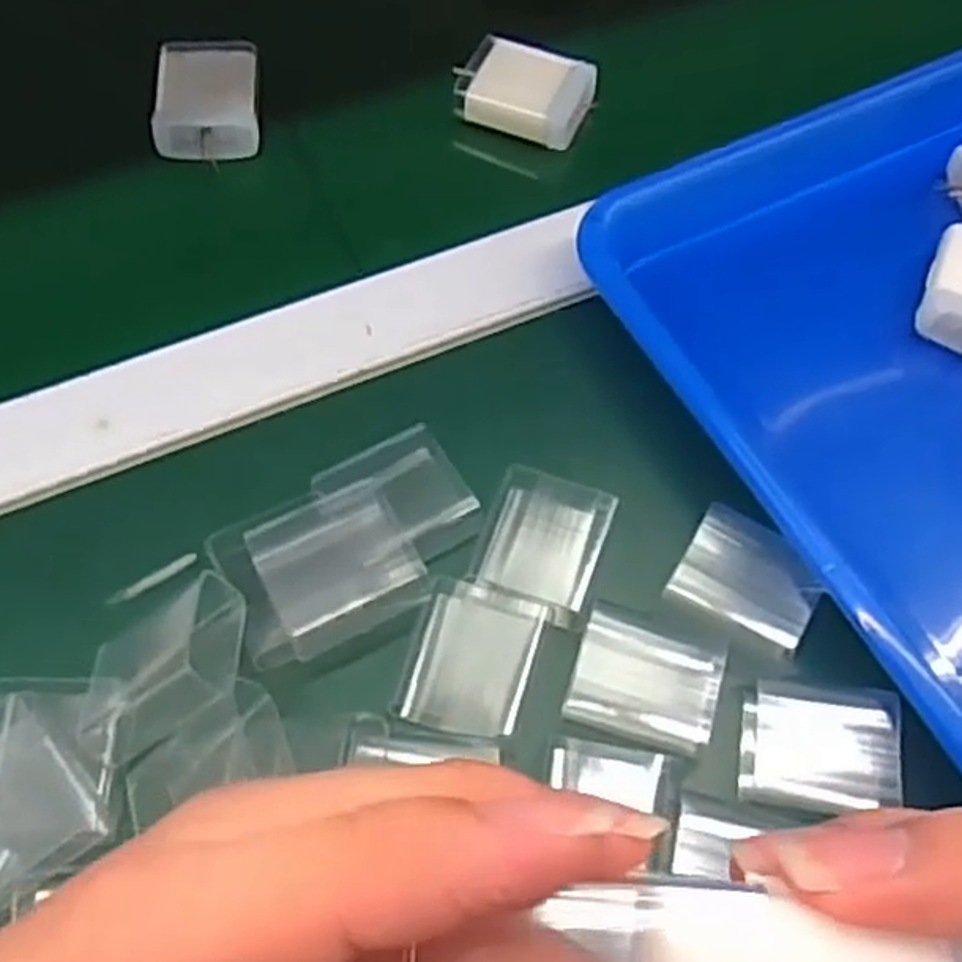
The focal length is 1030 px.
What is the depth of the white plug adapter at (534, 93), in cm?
44.4
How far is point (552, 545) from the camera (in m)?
0.333
